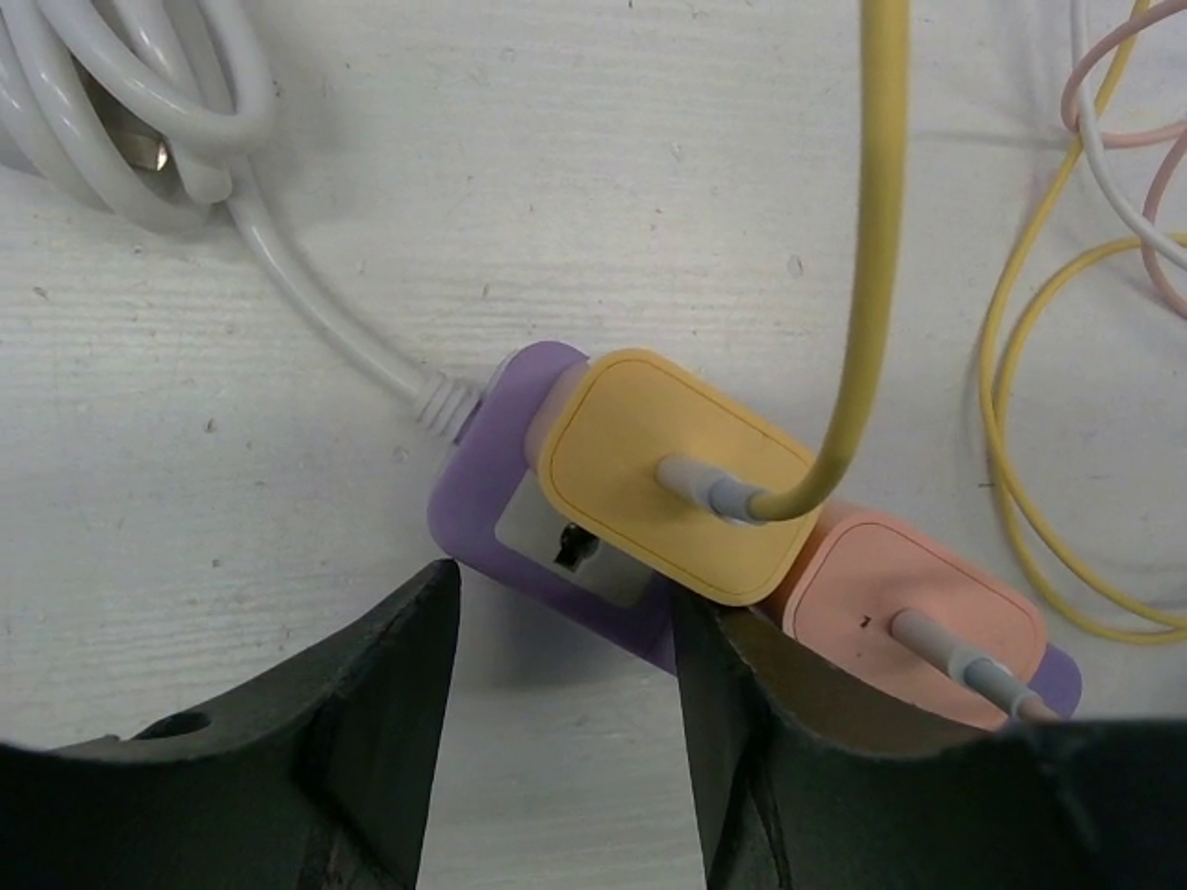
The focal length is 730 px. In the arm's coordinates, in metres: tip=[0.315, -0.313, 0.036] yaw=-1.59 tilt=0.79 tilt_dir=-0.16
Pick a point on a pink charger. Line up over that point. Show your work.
Pink charger: pixel (863, 570)
Spot straight below the gripper: (565, 570)
Error right in the picture ≈ 0.048 m
Error up in the picture ≈ 0.005 m
Picture right, in the arm's axes = (cos(yaw), sin(yaw)) = (cos(-1.59), sin(-1.59)) = (-0.019, -1.000)
Picture up, in the arm's axes = (-sin(yaw), cos(yaw)) = (1.000, -0.019)
Move = error right · picture right + error up · picture up = 0.048 · (-0.019, -1.000) + 0.005 · (1.000, -0.019) = (0.004, -0.048) m
New position = tip + move = (0.315, -0.313) + (0.004, -0.048) = (0.319, -0.361) m
Distance to move = √(0.004² + (-0.048)²) = 0.048 m
Lined up already (within 0.02 m)? 0.048 ≥ 0.02, so no
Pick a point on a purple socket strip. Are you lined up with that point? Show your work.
Purple socket strip: pixel (485, 473)
Spot straight below the gripper: (565, 570)
Error right in the picture ≈ -0.015 m
Error up in the picture ≈ 0.021 m
Picture right, in the arm's axes = (cos(yaw), sin(yaw)) = (cos(-1.59), sin(-1.59)) = (-0.019, -1.000)
Picture up, in the arm's axes = (-sin(yaw), cos(yaw)) = (1.000, -0.019)
Move = error right · picture right + error up · picture up = -0.015 · (-0.019, -1.000) + 0.021 · (1.000, -0.019) = (0.021, 0.015) m
New position = tip + move = (0.315, -0.313) + (0.021, 0.015) = (0.336, -0.298) m
Distance to move = √(0.021² + 0.015²) = 0.026 m
Lined up (within 0.02 m)? 0.026 ≥ 0.02, so no
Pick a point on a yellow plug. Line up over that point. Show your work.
Yellow plug: pixel (627, 408)
Spot straight below the gripper: (565, 570)
Error right in the picture ≈ 0.005 m
Error up in the picture ≈ 0.033 m
Picture right, in the arm's axes = (cos(yaw), sin(yaw)) = (cos(-1.59), sin(-1.59)) = (-0.019, -1.000)
Picture up, in the arm's axes = (-sin(yaw), cos(yaw)) = (1.000, -0.019)
Move = error right · picture right + error up · picture up = 0.005 · (-0.019, -1.000) + 0.033 · (1.000, -0.019) = (0.033, -0.006) m
New position = tip + move = (0.315, -0.313) + (0.033, -0.006) = (0.348, -0.319) m
Distance to move = √(0.033² + (-0.006)²) = 0.034 m
Lined up already (within 0.02 m)? 0.034 ≥ 0.02, so no
